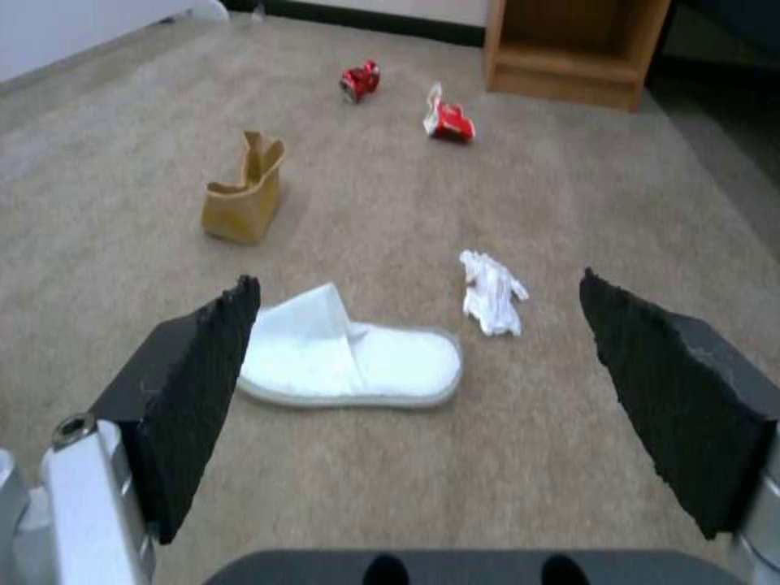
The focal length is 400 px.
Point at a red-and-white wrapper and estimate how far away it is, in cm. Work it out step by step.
Pixel: (448, 119)
Edge pixels: (427, 134), (459, 107)
Size in pixels = √((459 − 427)² + (134 − 107)²) = 42 px
Physical size ≈ 8.9 cm
Distance = focal length × physical size / size in pixels = 400 × 8.9 / 42 = 84.8 cm
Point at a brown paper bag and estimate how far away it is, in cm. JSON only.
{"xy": [244, 196], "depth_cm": 54.5}
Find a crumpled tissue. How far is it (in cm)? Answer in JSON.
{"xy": [491, 292], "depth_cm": 53.2}
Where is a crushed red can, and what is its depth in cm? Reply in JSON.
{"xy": [360, 79], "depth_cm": 97.7}
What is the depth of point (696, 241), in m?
0.683
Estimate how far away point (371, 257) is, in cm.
60.3
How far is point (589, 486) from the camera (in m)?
0.390
